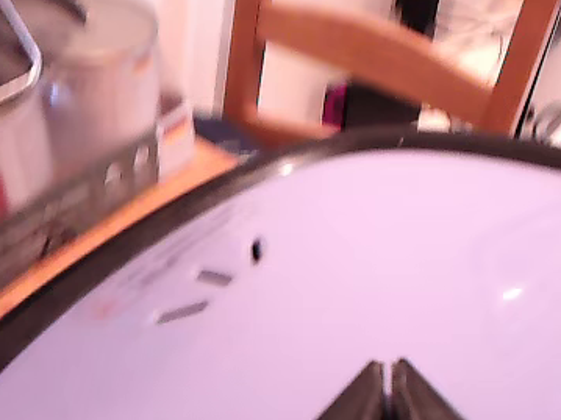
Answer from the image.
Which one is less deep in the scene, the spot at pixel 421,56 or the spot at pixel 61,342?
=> the spot at pixel 61,342
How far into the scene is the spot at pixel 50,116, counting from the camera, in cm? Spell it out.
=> forty-seven centimetres
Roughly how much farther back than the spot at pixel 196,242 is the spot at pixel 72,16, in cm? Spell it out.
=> twenty-nine centimetres
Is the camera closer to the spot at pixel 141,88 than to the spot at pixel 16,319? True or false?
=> false
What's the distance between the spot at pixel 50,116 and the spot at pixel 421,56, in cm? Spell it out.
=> forty-three centimetres
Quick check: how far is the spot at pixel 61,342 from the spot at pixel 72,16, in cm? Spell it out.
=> thirty-seven centimetres
